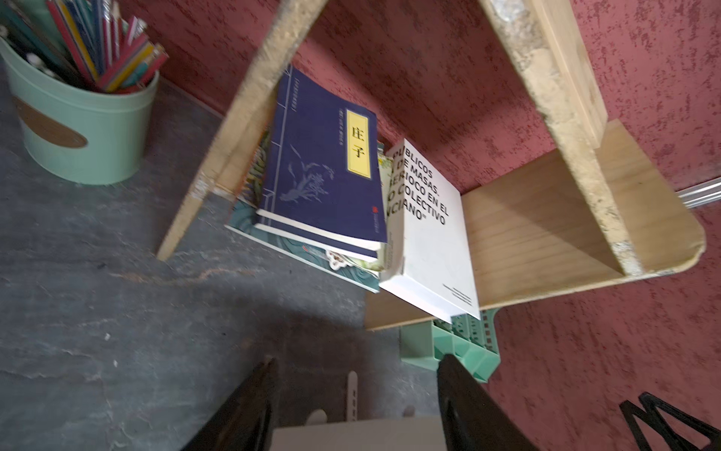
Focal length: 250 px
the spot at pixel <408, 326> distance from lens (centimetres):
60
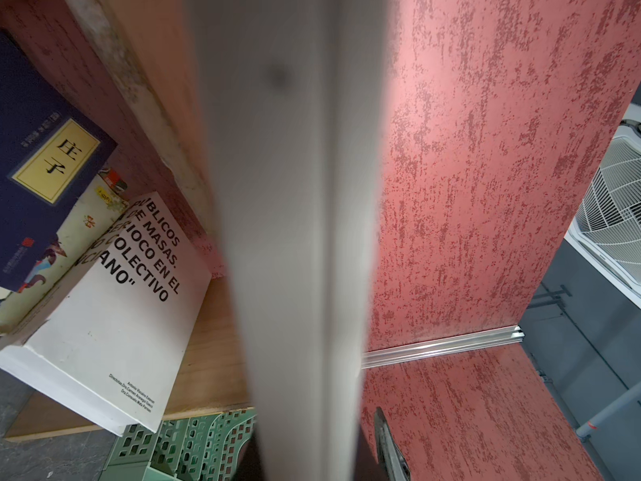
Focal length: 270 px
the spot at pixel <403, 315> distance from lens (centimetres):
75
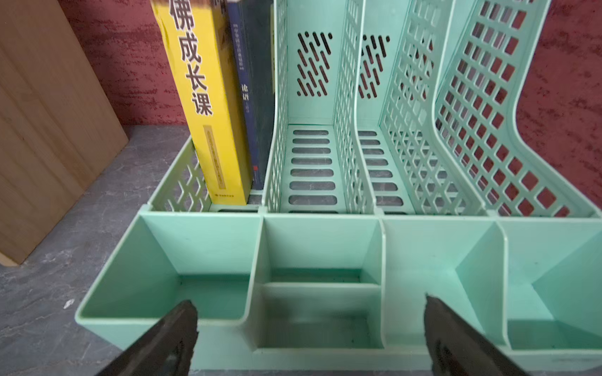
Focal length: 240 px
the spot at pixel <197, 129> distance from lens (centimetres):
21
